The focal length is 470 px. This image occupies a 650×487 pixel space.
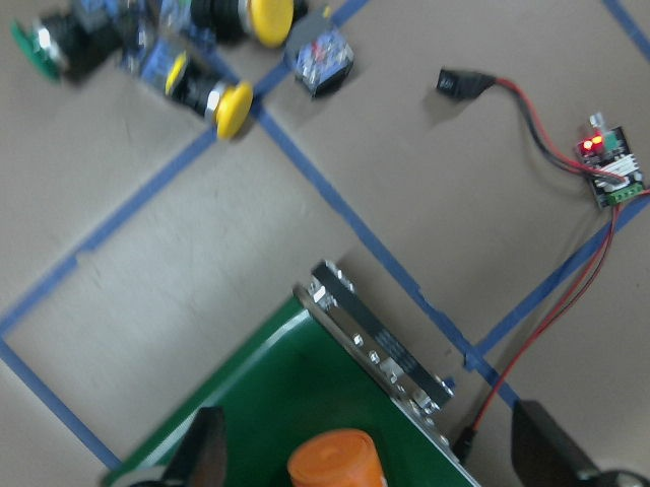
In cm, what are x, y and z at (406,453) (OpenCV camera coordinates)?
(4.5, 11.8, 26.6)

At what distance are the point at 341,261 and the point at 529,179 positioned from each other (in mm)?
146

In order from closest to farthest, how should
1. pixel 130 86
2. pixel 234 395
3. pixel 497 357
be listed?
pixel 234 395 → pixel 130 86 → pixel 497 357

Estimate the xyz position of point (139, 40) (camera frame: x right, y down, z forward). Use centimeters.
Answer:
(-11.5, -12.6, 28.8)

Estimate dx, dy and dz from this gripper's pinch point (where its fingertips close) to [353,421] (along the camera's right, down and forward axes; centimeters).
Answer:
(0.2, 4.1, 10.3)

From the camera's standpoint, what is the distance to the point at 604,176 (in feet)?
1.077

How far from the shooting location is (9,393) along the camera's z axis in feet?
1.059

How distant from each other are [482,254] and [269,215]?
15.4 cm

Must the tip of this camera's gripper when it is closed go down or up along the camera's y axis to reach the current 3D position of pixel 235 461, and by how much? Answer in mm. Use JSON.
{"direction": "down", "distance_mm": 61}

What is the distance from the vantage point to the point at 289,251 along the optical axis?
328mm

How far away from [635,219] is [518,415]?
0.270 m

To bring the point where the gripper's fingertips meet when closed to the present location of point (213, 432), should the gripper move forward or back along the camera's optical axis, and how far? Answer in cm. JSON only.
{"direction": "back", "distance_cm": 2.9}

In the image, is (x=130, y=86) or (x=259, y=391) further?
(x=130, y=86)

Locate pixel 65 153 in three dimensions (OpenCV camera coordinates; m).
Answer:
(-0.177, -0.062, 0.318)

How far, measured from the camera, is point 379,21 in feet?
1.069

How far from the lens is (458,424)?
341 millimetres

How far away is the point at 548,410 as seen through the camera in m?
0.344

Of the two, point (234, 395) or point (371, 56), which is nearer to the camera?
point (234, 395)

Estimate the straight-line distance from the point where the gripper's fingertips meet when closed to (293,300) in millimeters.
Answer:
110

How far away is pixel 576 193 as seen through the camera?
1.107 feet

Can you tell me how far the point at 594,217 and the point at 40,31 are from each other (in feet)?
1.261

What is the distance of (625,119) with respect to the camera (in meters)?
0.337

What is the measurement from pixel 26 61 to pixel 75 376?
0.217 m

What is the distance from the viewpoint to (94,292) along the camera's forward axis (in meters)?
0.323

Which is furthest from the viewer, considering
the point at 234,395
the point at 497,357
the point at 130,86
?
the point at 497,357

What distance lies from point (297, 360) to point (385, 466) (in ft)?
0.259

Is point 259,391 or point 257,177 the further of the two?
point 257,177
